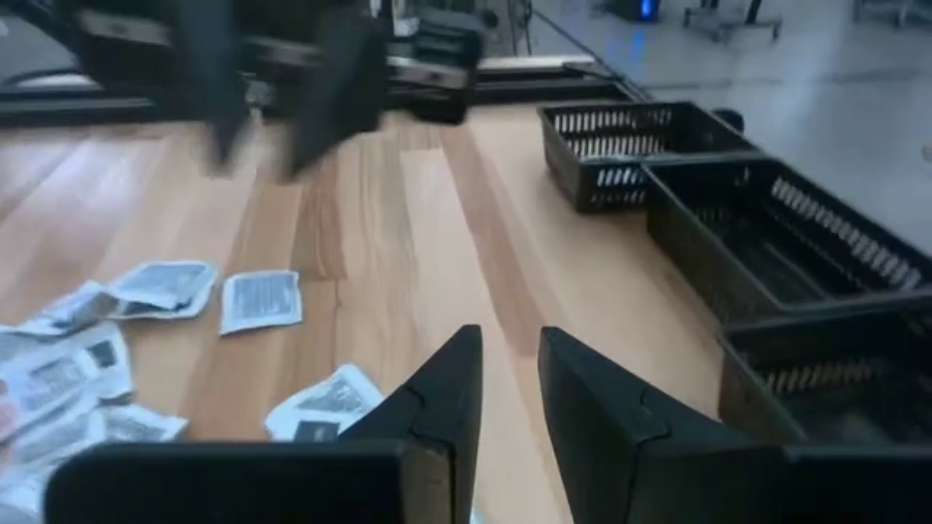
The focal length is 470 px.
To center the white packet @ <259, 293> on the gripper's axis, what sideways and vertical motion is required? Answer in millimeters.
Move 143 mm left and 68 mm down.
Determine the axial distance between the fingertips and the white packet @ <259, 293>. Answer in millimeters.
Approximately 179 mm.
